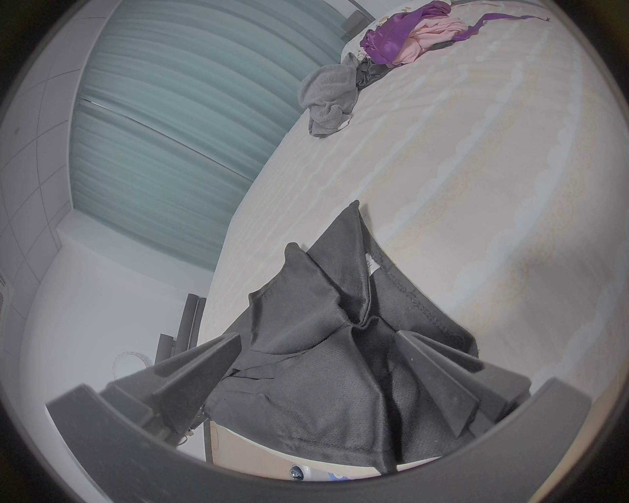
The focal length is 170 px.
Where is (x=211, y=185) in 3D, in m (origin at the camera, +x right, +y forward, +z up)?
(-1.051, 1.499, 0.685)

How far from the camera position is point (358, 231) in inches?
6.06

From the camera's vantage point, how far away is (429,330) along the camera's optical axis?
8.7 centimetres

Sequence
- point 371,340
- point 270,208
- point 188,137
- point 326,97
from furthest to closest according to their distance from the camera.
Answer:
point 188,137 → point 270,208 → point 326,97 → point 371,340

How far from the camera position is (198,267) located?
2279mm

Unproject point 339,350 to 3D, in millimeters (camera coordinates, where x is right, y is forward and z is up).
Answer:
(19, 116, -74)

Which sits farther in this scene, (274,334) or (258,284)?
(258,284)

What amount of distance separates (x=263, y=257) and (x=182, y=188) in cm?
179.6

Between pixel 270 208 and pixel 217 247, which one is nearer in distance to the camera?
pixel 270 208

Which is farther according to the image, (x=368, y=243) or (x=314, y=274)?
(x=314, y=274)

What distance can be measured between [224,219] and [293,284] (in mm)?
1950

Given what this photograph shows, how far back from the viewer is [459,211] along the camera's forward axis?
0.098 metres

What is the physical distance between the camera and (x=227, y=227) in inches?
74.92

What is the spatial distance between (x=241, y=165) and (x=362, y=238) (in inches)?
65.99

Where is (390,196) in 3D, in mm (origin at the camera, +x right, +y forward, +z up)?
(76, 155, 55)

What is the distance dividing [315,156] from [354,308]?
34.6cm

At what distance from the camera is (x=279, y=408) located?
0.135 m

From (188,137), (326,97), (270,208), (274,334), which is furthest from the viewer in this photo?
(188,137)

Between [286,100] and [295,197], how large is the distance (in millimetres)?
1357

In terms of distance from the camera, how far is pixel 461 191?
99mm

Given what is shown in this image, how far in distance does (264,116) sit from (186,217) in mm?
1421

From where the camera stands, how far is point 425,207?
122 millimetres

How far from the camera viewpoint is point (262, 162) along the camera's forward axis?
1.446 meters
